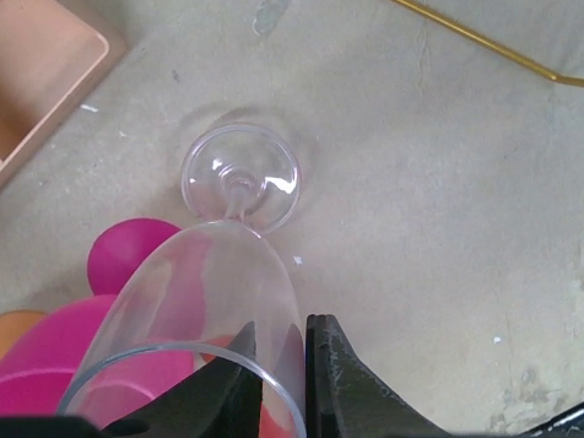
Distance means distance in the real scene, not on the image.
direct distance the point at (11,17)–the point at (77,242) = 5.2 inches
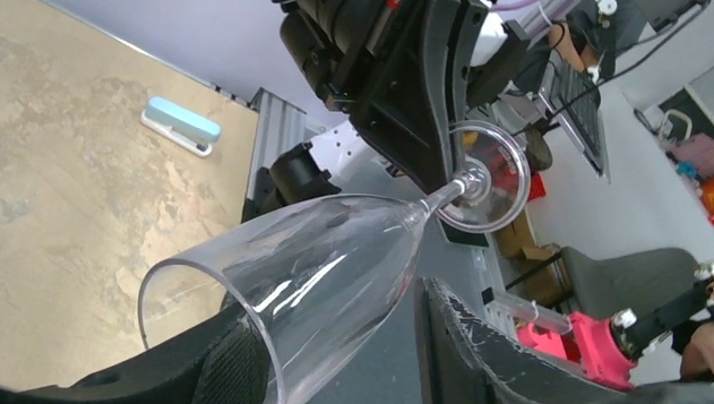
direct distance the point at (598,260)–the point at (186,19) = 96.9 inches
